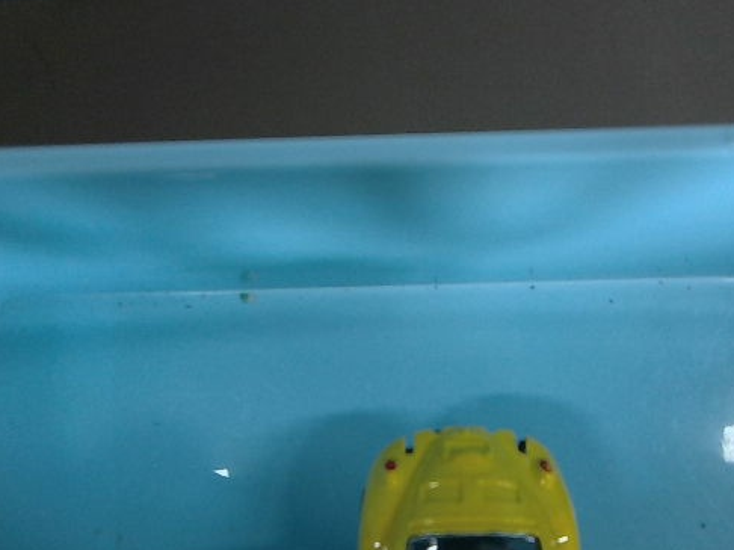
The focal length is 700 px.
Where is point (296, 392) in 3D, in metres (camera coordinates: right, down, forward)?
(-0.019, 0.033, 0.197)

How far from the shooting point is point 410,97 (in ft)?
0.684

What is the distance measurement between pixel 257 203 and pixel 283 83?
0.101m

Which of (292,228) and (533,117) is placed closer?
(292,228)

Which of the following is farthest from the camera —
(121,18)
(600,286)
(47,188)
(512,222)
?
(121,18)

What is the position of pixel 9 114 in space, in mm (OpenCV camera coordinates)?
(-108, -49, 218)

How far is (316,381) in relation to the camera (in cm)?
19.7

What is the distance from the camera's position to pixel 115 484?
0.197m

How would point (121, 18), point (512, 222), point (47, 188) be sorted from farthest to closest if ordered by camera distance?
point (121, 18)
point (512, 222)
point (47, 188)

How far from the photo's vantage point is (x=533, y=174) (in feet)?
0.345

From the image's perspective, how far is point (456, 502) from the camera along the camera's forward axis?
0.463 ft

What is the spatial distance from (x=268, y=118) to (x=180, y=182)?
107mm

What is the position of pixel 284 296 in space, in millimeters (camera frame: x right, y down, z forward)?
(-23, 6, 202)

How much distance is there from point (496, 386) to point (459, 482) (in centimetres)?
5.3

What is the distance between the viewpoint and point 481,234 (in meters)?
0.146

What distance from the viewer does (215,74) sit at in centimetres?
21.4

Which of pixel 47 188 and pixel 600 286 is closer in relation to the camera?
pixel 47 188

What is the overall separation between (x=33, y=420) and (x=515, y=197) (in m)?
0.155

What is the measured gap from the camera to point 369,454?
19.3 centimetres

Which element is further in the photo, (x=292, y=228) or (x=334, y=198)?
(x=292, y=228)

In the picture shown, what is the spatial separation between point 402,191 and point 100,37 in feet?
0.488

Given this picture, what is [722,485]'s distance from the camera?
7.24 inches

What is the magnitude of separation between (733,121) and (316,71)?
0.410 ft
